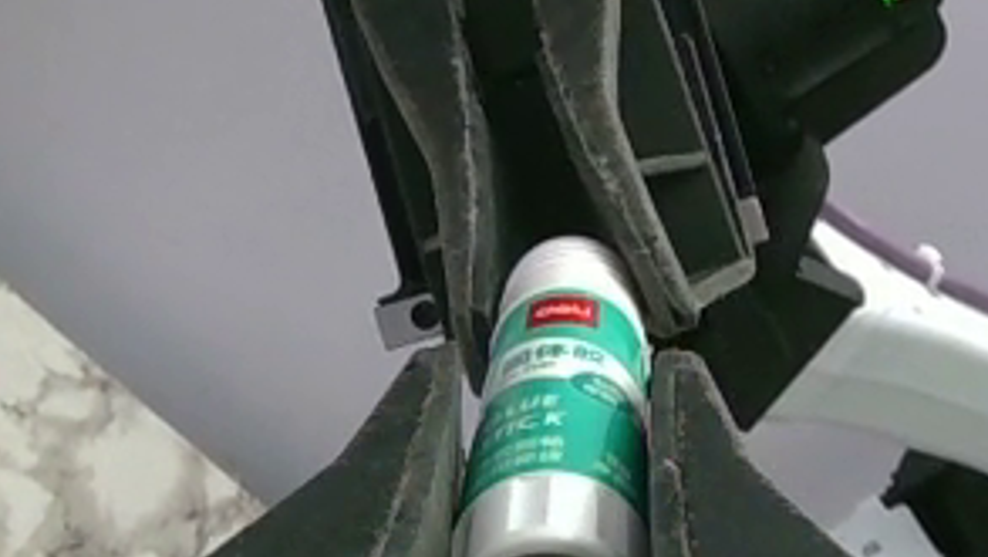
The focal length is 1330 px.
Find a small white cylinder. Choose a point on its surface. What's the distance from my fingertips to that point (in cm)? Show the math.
Where the fingertips would meet: pixel (565, 383), depth ≈ 14.9 cm
Small white cylinder: pixel (551, 551), depth ≈ 8.9 cm
Forward = object depth - fingertip depth = 8.9 - 14.9 = -6.0 cm
Right of the fingertips ≈ 0.2 cm
Down from the fingertips ≈ 0.4 cm
Straight-line distance = sqrt(forward^2 + right^2 + down^2) = sqrt((-6.0)^2 + 0.2^2 + 0.4^2) = 6.0 cm
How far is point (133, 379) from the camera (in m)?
0.802
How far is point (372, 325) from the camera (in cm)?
82.7
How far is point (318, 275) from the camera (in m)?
0.813
